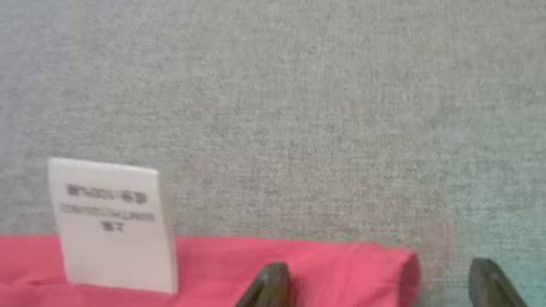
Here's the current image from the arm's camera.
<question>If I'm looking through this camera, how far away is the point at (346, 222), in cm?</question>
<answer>11.7 cm</answer>
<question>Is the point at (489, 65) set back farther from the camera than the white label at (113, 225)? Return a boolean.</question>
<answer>true</answer>
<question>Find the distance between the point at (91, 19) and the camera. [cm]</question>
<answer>20.1 cm</answer>
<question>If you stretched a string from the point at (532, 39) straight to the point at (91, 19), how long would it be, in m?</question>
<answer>0.163 m</answer>
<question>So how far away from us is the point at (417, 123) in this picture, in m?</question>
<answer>0.129 m</answer>
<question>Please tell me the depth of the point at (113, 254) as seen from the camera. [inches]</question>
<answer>4.4 in</answer>
